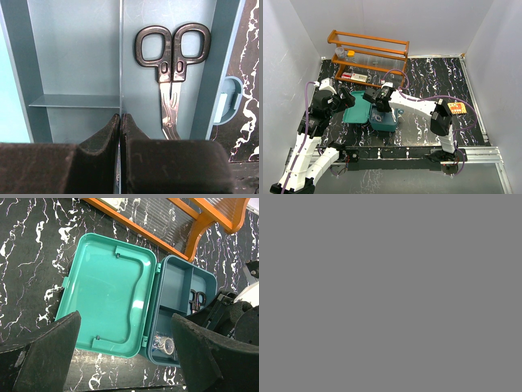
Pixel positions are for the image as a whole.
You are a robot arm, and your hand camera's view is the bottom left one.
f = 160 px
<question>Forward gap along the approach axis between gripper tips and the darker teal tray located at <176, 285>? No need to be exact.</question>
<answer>~16 centimeters</answer>
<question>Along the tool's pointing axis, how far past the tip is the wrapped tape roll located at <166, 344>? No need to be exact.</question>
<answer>~5 centimeters</answer>
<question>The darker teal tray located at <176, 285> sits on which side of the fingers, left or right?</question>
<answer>right</answer>
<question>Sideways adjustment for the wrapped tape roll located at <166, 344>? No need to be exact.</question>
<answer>right 8 centimeters</answer>
